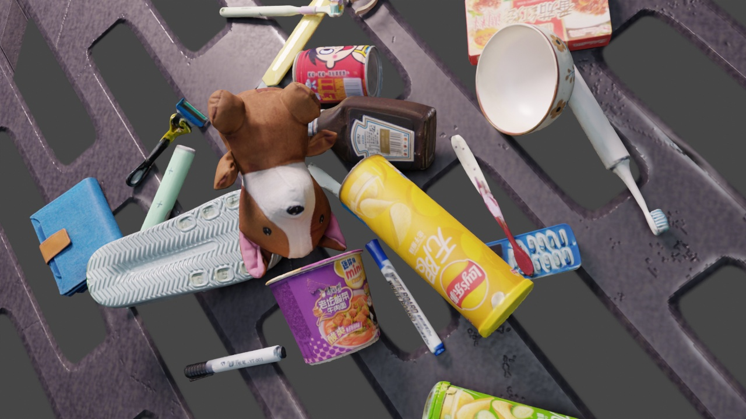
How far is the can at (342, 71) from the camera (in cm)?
63.9
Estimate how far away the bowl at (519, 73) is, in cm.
56.7
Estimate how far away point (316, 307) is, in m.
0.522
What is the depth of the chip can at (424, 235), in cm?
55.2
